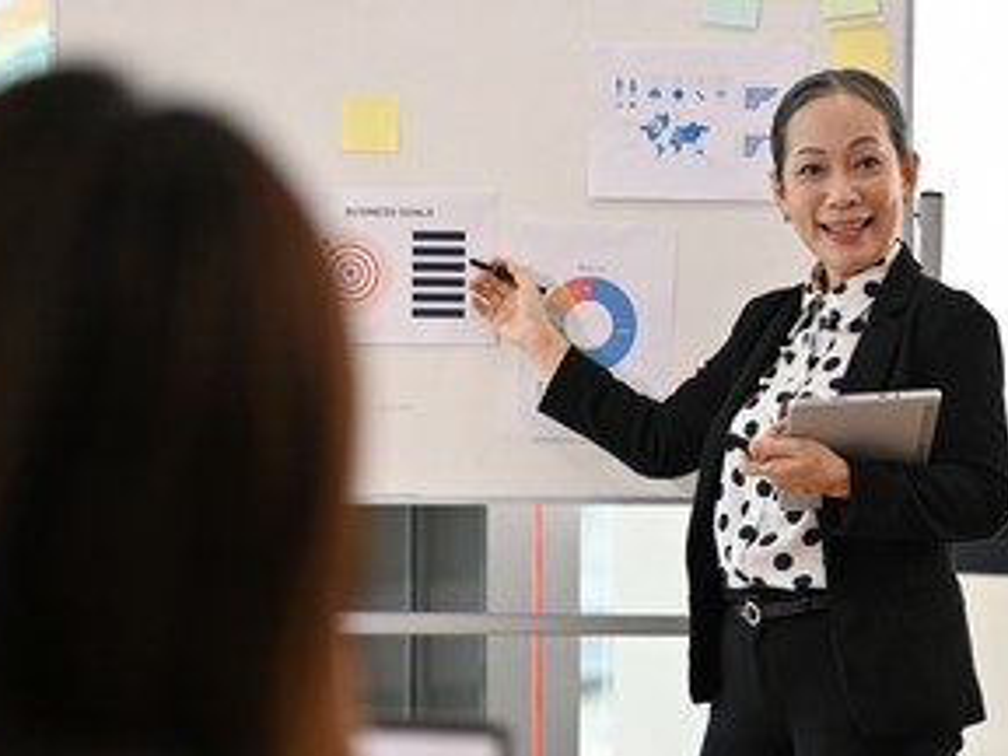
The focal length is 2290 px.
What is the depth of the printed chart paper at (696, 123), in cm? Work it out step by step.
Opposite edges: (593, 68), (808, 70)
Real size ≈ 31.9 cm
Size in the image = √((808 - 593)² + (70 - 68)²) = 215 px
Distance = focal length · real size / size in the image = 2290 · 31.9 / 215 = 339.8 cm
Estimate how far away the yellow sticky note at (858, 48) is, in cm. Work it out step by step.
Opposite edges: (828, 48), (889, 48)
Real size ≈ 9.0 cm
Size in the image = 889 - 828 = 61 px
Distance = focal length · real size / size in the image = 2290 · 9.0 / 61 = 337.9 cm
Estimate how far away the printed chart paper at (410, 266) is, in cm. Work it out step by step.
Opposite edges: (323, 215), (498, 215)
Real size ≈ 25.8 cm
Size in the image = 498 - 323 = 175 px
Distance = focal length · real size / size in the image = 2290 · 25.8 / 175 = 337.6 cm
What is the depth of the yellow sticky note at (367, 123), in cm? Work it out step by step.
Opposite edges: (370, 92), (370, 154)
Real size ≈ 9.1 cm
Size in the image = 154 - 92 = 62 px
Distance = focal length · real size / size in the image = 2290 · 9.1 / 62 = 336.1 cm
